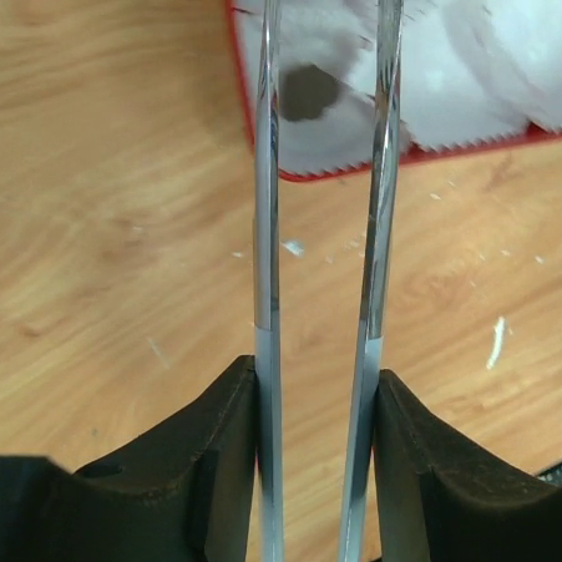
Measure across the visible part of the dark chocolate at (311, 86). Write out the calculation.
Actual span ≈ 2.4 cm
Endpoints: (311, 65), (311, 120)
Span in the image = 120 - 65 = 55 px
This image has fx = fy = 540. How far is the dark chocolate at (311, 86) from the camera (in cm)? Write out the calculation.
Depth = focal length * actual span / span in the image = 540 * 2.4 / 55 = 23.6 cm
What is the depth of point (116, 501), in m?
0.05
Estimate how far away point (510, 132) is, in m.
0.25
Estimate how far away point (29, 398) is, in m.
0.29
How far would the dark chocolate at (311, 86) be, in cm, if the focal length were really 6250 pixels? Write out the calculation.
Depth = focal length * actual span / span in the image = 6250 * 2.4 / 55 = 272.7 cm
